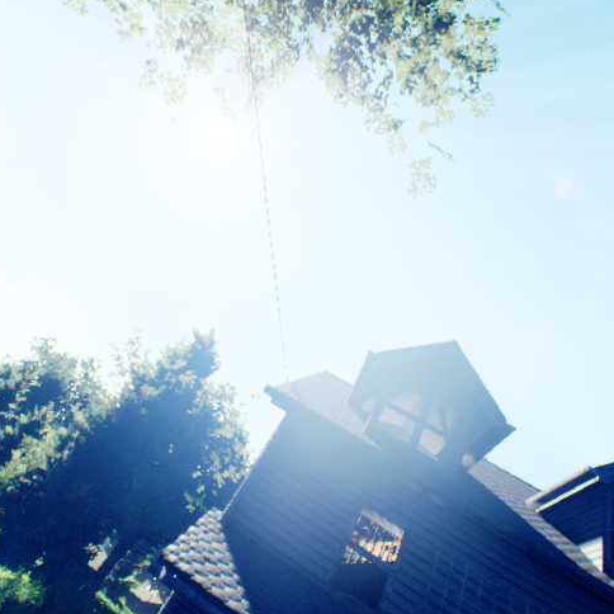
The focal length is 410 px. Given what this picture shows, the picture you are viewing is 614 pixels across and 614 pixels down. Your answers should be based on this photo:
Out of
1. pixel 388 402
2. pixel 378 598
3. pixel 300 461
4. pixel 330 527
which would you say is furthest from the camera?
pixel 378 598

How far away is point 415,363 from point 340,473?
356 centimetres

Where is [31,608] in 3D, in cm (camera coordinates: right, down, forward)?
(-1377, 1502, 2148)

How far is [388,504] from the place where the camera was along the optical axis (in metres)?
7.99

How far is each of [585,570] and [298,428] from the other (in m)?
5.68

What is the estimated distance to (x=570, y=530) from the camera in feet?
30.8

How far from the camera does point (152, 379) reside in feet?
123

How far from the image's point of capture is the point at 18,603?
801 inches

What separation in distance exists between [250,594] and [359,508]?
2.56 m

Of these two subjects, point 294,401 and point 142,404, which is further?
point 142,404

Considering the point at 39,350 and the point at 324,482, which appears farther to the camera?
the point at 39,350

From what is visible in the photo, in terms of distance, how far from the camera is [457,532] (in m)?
7.84

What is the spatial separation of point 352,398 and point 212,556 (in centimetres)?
560

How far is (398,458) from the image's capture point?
8.42m

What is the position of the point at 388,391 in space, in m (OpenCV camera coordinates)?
(1.96, 2.00, 9.80)

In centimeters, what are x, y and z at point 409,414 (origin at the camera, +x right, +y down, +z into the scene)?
(236, 246, 950)

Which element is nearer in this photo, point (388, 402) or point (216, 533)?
point (216, 533)

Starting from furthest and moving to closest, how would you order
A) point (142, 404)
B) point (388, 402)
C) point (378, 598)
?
point (142, 404) > point (378, 598) > point (388, 402)

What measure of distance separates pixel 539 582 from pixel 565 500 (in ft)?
8.83

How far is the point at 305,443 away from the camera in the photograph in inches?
335

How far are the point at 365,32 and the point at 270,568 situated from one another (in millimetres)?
9535

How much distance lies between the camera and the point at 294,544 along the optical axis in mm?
7353

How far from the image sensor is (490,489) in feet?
33.0
